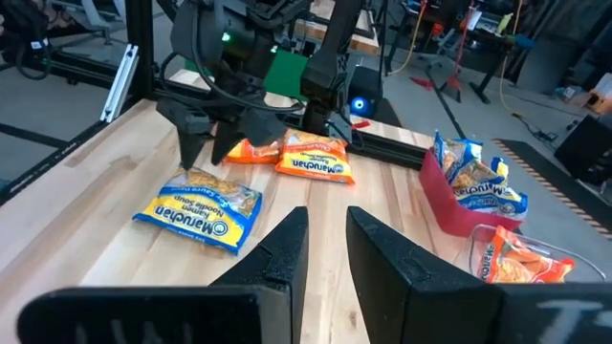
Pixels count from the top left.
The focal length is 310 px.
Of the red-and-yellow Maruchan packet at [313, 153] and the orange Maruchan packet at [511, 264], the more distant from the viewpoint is the red-and-yellow Maruchan packet.
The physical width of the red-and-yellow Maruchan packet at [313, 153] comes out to one hundred twenty-eight millimetres.
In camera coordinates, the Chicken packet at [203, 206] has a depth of four hundred seven millimetres.
